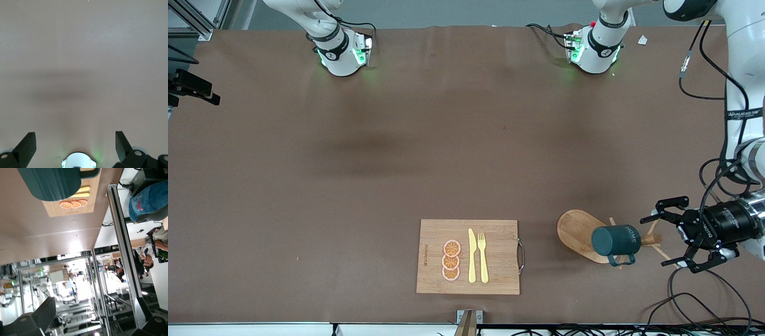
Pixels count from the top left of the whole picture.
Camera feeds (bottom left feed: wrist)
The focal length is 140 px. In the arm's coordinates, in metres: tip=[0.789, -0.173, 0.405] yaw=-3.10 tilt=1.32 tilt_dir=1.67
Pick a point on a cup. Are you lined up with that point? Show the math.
Cup: pixel (50, 182)
Where the gripper would land if lowered vertically: (72, 194)
Offset right in the picture ≈ -0.020 m
Offset up in the picture ≈ 0.026 m
Picture right, in the arm's axes = (cos(yaw), sin(yaw)) = (cos(-3.10), sin(-3.10)) = (-0.999, -0.042)
Picture up, in the arm's axes = (-sin(yaw), cos(yaw)) = (0.042, -0.999)
Move = offset right × picture right + offset up × picture up = -0.020 × (-0.999, -0.042) + 0.026 × (0.042, -0.999) = (0.021, -0.025) m
Goal = tip + move = (0.789, -0.173) + (0.021, -0.025) = (0.810, -0.198) m
Length of the move = √(0.021² + (-0.025)²) = 0.033 m
Lined up (within 0.02 m)? 0.033 ≥ 0.02, so no
